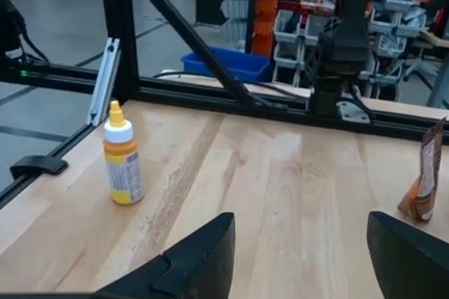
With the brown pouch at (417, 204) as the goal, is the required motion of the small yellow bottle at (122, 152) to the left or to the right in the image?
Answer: right
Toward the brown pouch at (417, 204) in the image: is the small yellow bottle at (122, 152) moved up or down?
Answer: down
